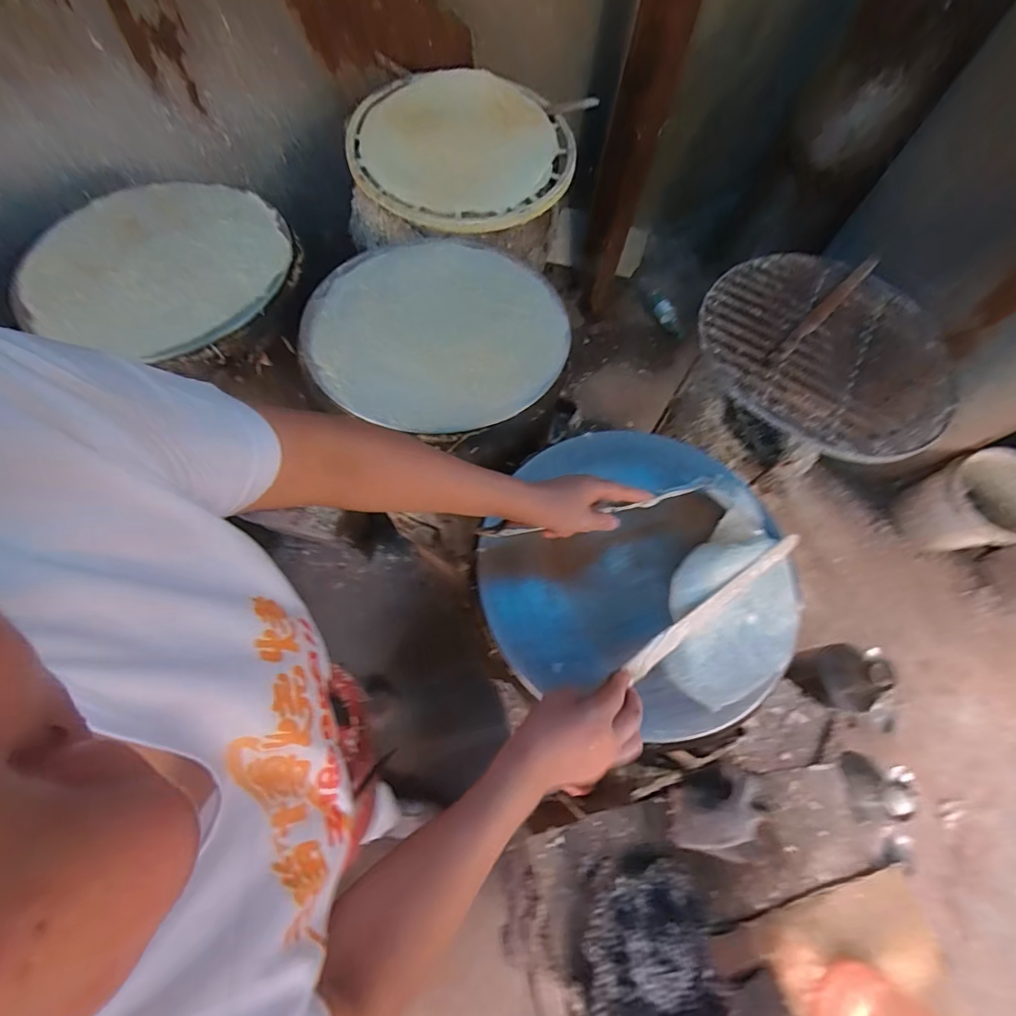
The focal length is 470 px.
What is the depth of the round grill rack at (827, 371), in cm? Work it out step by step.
Edges: (703, 356), (949, 356)
Actual size ≈ 37.7 cm
Size in pixels = 949 - 703 = 246 px
Distance from the camera = focal length * actual size / size in pixels = 470 * 37.7 / 246 = 72.0 cm
